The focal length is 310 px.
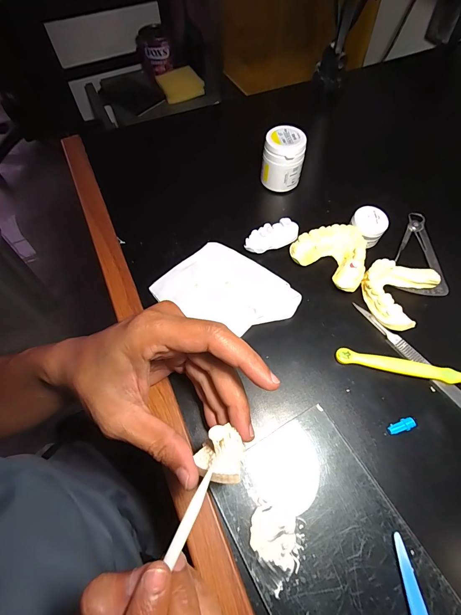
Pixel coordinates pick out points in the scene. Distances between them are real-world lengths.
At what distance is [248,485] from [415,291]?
226 mm

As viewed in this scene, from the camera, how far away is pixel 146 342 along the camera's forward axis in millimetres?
183

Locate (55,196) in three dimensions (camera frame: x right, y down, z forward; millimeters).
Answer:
(-826, -525, 1483)

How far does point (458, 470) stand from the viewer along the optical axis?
222mm

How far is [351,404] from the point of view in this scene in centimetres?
24.5

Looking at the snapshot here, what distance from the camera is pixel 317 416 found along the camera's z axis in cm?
23.9

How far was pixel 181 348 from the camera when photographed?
0.182m

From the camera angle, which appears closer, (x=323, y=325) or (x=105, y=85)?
(x=323, y=325)

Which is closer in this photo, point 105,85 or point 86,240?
point 105,85

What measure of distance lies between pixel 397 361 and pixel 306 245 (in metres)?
0.129

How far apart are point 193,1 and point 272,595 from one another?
1182 millimetres

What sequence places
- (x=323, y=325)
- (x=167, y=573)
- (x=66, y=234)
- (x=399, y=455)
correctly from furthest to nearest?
1. (x=66, y=234)
2. (x=323, y=325)
3. (x=399, y=455)
4. (x=167, y=573)

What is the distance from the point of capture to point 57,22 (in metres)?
0.812

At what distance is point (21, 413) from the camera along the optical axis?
10.80 inches

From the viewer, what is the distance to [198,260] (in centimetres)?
30.3

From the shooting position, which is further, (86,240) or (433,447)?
(86,240)

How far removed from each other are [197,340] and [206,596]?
125 mm

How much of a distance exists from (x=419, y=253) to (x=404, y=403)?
0.158 meters

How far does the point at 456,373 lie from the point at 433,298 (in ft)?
0.251

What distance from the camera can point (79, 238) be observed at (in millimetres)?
1479

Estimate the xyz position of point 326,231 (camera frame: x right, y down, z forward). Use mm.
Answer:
(94, -75, 307)

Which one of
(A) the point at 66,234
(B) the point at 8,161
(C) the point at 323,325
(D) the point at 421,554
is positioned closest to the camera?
(D) the point at 421,554

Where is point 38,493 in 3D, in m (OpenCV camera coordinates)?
(-0.195, 0.189, 0.318)
